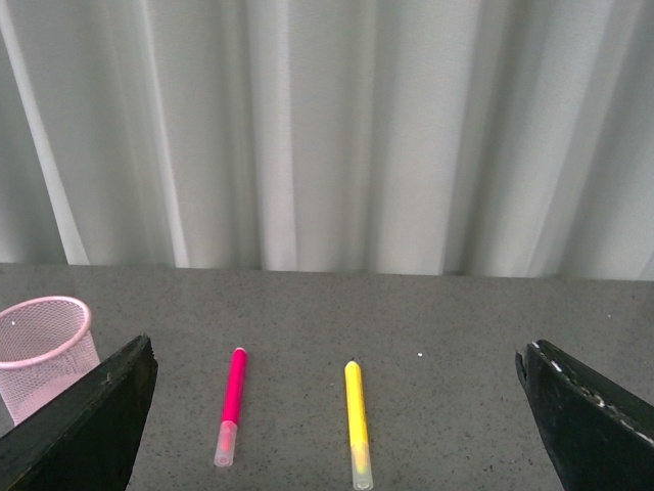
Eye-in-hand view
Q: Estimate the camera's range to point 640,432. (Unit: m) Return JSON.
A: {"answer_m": 0.072}
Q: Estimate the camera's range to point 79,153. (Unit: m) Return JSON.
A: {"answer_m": 0.569}
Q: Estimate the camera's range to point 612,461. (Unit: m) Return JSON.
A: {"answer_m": 0.077}
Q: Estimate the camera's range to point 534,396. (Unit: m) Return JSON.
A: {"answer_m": 0.098}
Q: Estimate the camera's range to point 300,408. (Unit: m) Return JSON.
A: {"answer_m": 0.432}
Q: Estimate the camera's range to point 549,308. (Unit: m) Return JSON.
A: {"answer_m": 0.599}
